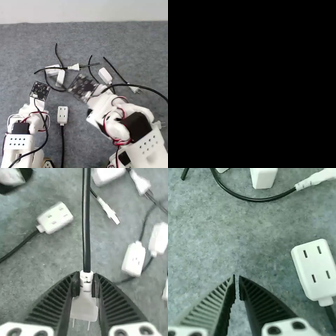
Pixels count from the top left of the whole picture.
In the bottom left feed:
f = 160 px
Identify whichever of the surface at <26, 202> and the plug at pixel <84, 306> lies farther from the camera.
The surface at <26, 202>.
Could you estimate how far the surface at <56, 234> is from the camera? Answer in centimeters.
27.3 cm.
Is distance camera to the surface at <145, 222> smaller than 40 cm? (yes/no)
Yes.
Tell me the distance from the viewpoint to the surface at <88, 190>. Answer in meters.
0.130 m.
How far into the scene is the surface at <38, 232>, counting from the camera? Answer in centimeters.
26.7 cm.
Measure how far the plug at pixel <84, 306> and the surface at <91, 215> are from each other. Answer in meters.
0.190 m.
